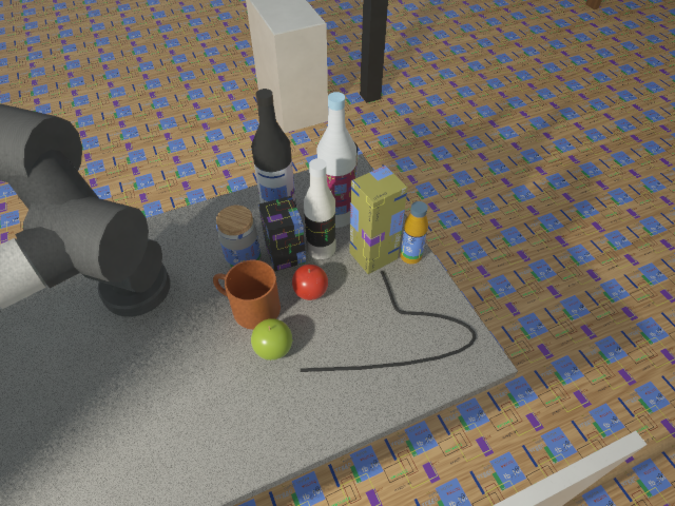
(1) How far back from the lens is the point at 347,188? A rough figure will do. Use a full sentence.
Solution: Relative to the camera, the point at 347,188 sits at a depth of 1.03 metres.
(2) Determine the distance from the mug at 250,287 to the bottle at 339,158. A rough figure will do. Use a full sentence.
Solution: In the real scene, the mug at 250,287 and the bottle at 339,158 are separated by 0.30 metres, point to point.
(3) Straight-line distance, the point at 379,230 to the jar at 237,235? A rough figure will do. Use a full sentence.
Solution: Going straight from the point at 379,230 to the jar at 237,235 covers 0.26 metres.
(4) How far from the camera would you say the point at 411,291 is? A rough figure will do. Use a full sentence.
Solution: The distance between the camera and the point at 411,291 comes out to 1.01 metres.
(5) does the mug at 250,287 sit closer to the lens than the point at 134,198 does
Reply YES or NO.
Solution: YES.
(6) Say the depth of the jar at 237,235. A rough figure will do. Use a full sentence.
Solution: In camera coordinates, the jar at 237,235 has a depth of 0.96 metres.
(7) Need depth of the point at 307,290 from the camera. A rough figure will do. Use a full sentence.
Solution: The z-distance from the camera to the point at 307,290 is 0.95 metres.
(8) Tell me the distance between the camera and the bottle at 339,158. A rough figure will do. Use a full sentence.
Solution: The z-distance from the camera to the bottle at 339,158 is 0.97 metres.
